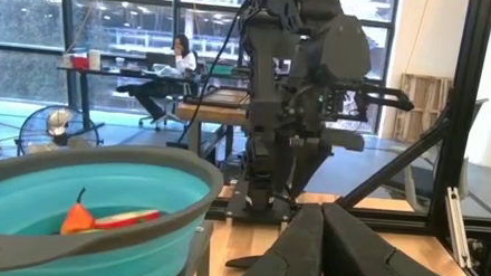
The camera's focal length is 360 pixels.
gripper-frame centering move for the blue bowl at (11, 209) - 25 centimeters to the left; 9 centimeters down
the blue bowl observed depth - 30 centimeters
